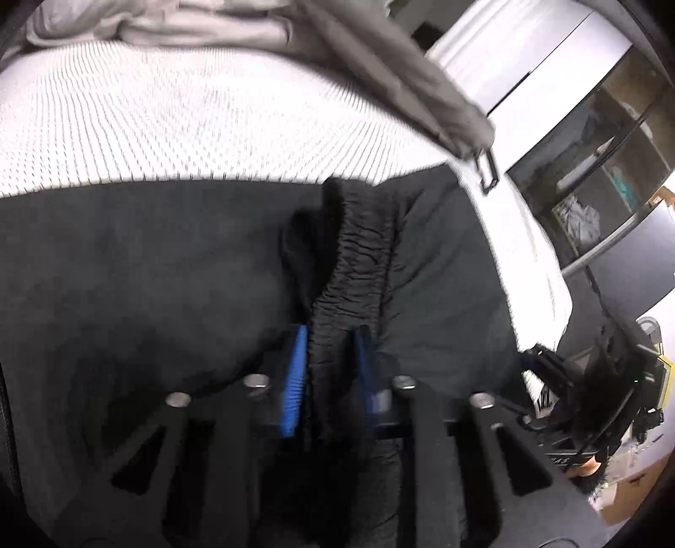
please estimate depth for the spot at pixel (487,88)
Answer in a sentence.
That's 157.0 cm.
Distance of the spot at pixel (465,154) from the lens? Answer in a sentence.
The camera is 59.8 cm from the spot at pixel (465,154).
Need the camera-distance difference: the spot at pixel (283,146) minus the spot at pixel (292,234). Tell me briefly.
Approximately 9.7 cm.
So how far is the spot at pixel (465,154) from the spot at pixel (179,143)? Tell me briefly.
68.5 cm or so.
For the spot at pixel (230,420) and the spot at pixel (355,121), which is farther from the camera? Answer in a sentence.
It's the spot at pixel (355,121).
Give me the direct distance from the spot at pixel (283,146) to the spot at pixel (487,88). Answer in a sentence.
My estimate is 243.8 cm.
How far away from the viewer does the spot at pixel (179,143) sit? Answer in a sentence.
It's 18.5 cm away.
